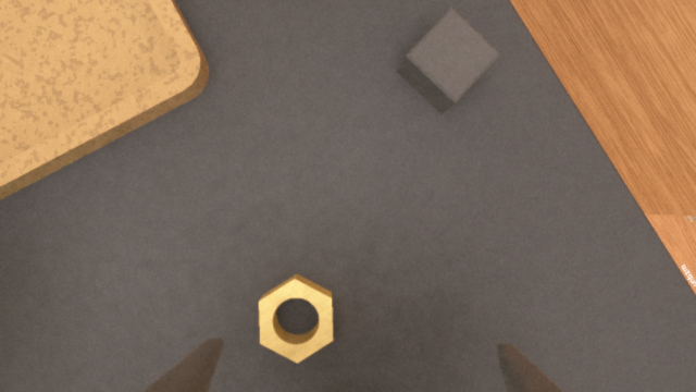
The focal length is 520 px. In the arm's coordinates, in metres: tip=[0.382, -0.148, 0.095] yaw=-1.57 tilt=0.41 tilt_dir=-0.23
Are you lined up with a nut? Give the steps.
Nut: pixel (285, 338)
Spot straight below the gripper: (350, 310)
Gap right in the image: about -0.024 m
Gap up in the image: about -0.008 m
Image right, in the arm's axes = (cos(yaw), sin(yaw)) = (cos(-1.57), sin(-1.57)) = (0.001, -1.000)
Image up, in the arm's axes = (-sin(yaw), cos(yaw)) = (1.000, 0.001)
Move = gap right * image right + gap up * image up = -0.024 * (0.001, -1.000) + (-0.008) * (1.000, 0.001) = (-0.008, 0.024) m
New position = tip + move = (0.382, -0.148) + (-0.008, 0.024) = (0.374, -0.124) m
Distance to move = sqrt((-0.008)^2 + 0.024^2) = 0.025 m
Lined up (within 0.02 m)? 0.025 >= 0.02, so no
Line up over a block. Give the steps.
Block: pixel (447, 61)
Spot straight below the gripper: (350, 310)
Gap right in the image: about 0.031 m
Gap up in the image: about 0.090 m
Image right, in the arm's axes = (cos(yaw), sin(yaw)) = (cos(-1.57), sin(-1.57)) = (0.001, -1.000)
Image up, in the arm's axes = (-sin(yaw), cos(yaw)) = (1.000, 0.001)
Move = gap right * image right + gap up * image up = 0.031 * (0.001, -1.000) + 0.090 * (1.000, 0.001) = (0.090, -0.031) m
New position = tip + move = (0.382, -0.148) + (0.090, -0.031) = (0.472, -0.179) m
Distance to move = sqrt(0.090^2 + (-0.031)^2) = 0.095 m
Lined up to begin with (within 0.02 m)? 0.095 >= 0.02, so no
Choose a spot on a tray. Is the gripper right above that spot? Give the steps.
Tray: pixel (86, 76)
Spot straight below the gripper: (350, 310)
Gap right in the image: about -0.098 m
Gap up in the image: about 0.087 m
Image right, in the arm's axes = (cos(yaw), sin(yaw)) = (cos(-1.57), sin(-1.57)) = (0.001, -1.000)
Image up, in the arm's axes = (-sin(yaw), cos(yaw)) = (1.000, 0.001)
Move = gap right * image right + gap up * image up = -0.098 * (0.001, -1.000) + 0.087 * (1.000, 0.001) = (0.087, 0.098) m
New position = tip + move = (0.382, -0.148) + (0.087, 0.098) = (0.469, -0.050) m
Distance to move = sqrt(0.087^2 + 0.098^2) = 0.131 m
Lined up (within 0.02 m)? 0.131 >= 0.02, so no
